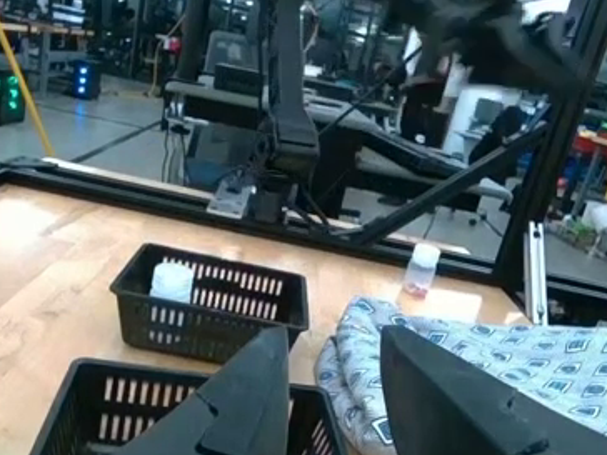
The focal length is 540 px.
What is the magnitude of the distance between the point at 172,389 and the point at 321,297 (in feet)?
1.04

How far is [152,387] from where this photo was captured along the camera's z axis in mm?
322

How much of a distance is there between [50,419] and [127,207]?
534 millimetres

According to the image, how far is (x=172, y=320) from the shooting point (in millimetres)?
426

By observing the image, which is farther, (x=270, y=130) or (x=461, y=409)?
(x=270, y=130)

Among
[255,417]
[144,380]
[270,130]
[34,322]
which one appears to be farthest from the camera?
[270,130]

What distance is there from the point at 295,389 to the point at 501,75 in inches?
12.20

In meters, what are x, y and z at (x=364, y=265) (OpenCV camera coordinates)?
(0.085, 0.055, 0.768)

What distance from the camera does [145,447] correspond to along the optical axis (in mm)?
59

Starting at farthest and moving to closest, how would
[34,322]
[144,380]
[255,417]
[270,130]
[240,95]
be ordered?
[240,95] → [270,130] → [34,322] → [144,380] → [255,417]

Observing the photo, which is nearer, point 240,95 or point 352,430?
point 352,430

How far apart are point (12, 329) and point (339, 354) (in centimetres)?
26.4

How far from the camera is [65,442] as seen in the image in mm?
278

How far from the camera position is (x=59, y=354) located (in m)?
0.41

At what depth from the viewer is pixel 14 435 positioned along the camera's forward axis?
0.32 m

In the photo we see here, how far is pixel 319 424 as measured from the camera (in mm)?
327

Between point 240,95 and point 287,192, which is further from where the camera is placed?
point 240,95

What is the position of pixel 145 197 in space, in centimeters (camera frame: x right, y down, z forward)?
(-23.0, -4.4, 78.3)

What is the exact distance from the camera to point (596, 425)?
0.40 metres

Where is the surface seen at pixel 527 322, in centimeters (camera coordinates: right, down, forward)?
(28.9, 12.3, 69.9)

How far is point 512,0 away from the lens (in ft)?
1.59

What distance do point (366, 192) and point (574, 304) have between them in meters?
0.57

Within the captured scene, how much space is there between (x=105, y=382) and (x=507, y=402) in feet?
0.95
